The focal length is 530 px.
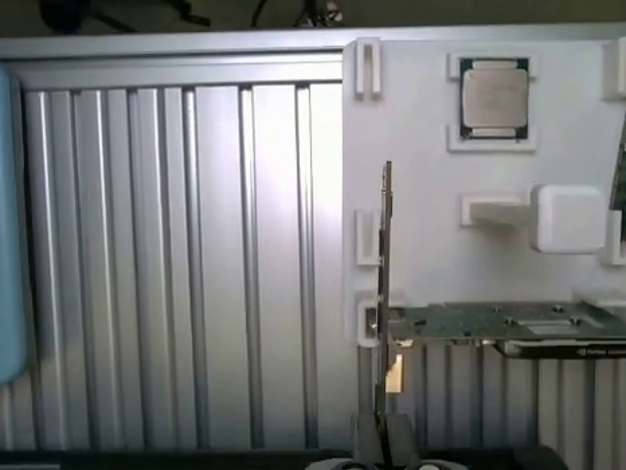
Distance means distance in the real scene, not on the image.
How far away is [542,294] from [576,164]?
3.57 inches

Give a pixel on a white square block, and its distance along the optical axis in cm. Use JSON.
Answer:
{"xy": [568, 216], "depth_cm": 21.0}

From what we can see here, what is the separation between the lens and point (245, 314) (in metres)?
0.376

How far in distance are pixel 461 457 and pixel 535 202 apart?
216 mm

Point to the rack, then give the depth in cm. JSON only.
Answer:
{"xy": [423, 172], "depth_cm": 35.1}

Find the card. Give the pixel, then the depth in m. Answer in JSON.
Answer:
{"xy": [517, 331], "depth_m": 0.291}

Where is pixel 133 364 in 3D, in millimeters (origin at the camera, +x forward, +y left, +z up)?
(383, 127, -92)

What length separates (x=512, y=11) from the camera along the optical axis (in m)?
1.173

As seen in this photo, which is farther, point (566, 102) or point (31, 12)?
point (31, 12)

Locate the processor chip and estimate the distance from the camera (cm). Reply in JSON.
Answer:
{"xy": [496, 100], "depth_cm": 33.2}

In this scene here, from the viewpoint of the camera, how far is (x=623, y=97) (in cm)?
33.1

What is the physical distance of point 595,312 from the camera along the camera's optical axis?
320mm

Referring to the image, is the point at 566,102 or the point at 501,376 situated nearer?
the point at 566,102

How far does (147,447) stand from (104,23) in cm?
112.6

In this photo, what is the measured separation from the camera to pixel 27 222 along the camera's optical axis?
1.250 feet

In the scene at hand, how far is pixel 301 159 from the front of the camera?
36.6 centimetres

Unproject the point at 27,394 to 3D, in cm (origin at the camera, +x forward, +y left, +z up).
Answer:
(38.9, 20.5, -11.5)

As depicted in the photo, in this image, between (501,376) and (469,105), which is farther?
(501,376)

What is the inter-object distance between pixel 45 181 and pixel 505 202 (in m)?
0.318

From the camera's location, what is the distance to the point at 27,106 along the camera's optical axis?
375 millimetres

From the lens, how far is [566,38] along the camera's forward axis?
343mm
